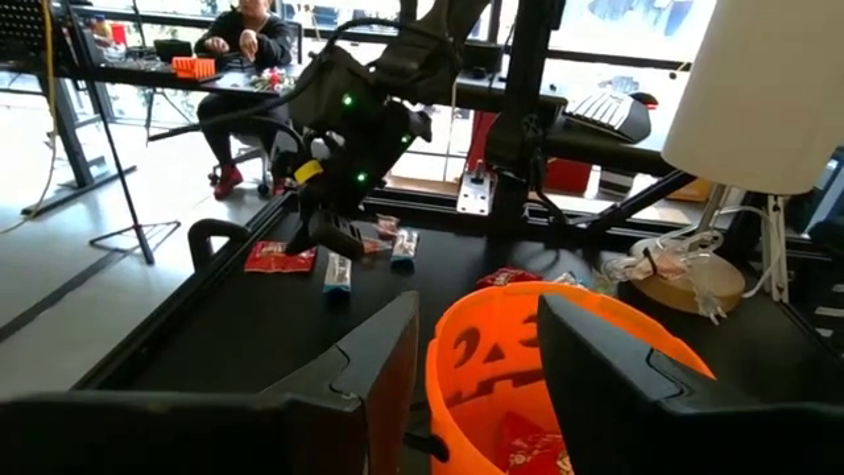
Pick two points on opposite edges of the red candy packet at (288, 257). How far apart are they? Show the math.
Actual size ≈ 8.6 cm
Opposite edges: (248, 257), (314, 257)
Size in the image = 314 - 248 = 66 px
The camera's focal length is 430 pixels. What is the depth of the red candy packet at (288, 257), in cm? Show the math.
Distance = focal length · actual size / size in the image = 430 · 8.6 / 66 = 56.0 cm
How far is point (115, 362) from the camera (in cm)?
38.0
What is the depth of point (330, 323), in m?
0.469
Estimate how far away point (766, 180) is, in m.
0.435
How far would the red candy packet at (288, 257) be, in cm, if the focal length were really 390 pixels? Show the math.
Distance = focal length · actual size / size in the image = 390 · 8.6 / 66 = 50.8 cm
